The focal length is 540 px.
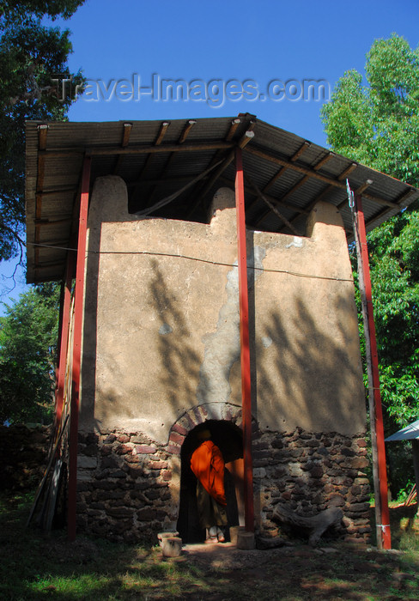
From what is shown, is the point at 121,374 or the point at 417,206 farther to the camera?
the point at 417,206

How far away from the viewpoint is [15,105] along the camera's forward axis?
1360cm

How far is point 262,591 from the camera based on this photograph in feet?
19.0

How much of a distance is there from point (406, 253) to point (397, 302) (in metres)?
1.55

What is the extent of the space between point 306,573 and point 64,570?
282 centimetres

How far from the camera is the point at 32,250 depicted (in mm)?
10773

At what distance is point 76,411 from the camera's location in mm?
7461

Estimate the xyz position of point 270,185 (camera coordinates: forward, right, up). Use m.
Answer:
(10.57, 1.21, 2.26)

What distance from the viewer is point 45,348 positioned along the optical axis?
28.2 meters

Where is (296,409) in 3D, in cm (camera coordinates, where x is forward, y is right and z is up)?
(897, 146, -181)

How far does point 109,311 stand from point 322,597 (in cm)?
481

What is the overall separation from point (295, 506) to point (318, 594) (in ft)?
9.20

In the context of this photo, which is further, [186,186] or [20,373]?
[20,373]

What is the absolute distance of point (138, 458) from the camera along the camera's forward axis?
781cm

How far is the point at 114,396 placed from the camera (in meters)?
7.90

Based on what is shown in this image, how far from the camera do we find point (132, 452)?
7801 mm

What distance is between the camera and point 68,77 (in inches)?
573

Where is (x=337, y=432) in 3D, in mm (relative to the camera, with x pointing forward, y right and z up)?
(9156, 2188, -2247)

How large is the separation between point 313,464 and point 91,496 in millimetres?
3616

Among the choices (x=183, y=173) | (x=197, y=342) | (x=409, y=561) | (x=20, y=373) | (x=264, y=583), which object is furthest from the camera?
(x=20, y=373)

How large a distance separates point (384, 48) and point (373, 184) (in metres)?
8.92

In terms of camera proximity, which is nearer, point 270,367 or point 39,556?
point 39,556

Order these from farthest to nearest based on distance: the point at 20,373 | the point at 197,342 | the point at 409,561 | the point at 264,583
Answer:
the point at 20,373, the point at 197,342, the point at 409,561, the point at 264,583
